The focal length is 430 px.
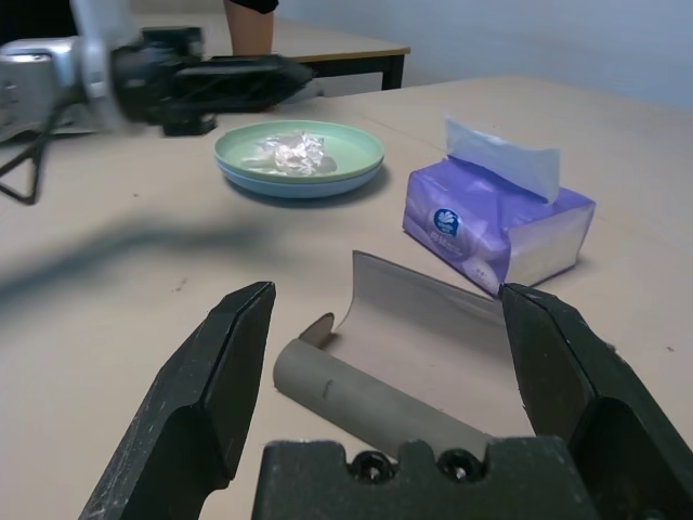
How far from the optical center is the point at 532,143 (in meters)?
0.634

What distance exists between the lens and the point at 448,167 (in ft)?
1.180

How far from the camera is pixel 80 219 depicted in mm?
378

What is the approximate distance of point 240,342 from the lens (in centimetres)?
9.6

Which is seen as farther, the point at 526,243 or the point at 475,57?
the point at 475,57

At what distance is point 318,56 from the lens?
1.239 metres

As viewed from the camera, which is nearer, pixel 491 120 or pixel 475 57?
pixel 491 120

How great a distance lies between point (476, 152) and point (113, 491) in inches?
13.03

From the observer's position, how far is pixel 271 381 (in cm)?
24.2

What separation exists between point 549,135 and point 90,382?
2.277ft

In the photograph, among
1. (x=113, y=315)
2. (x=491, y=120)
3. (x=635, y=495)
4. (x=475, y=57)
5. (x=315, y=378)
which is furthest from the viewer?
(x=475, y=57)

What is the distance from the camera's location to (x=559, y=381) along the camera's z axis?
0.291ft

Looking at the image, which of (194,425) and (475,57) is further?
(475,57)

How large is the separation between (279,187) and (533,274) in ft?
0.779

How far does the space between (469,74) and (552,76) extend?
0.350m

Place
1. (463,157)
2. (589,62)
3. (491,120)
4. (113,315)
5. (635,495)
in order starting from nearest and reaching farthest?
(635,495)
(113,315)
(463,157)
(491,120)
(589,62)

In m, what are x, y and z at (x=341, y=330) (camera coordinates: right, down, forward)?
(-0.001, 0.046, 0.278)

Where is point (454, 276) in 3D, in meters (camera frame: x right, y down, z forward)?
(0.088, 0.013, 0.337)

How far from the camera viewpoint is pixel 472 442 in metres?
0.188

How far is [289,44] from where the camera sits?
1.350 m

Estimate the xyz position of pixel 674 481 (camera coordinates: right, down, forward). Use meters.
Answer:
(0.049, 0.033, 0.063)

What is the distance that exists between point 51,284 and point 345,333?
0.704 ft

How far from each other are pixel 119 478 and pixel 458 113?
0.789m
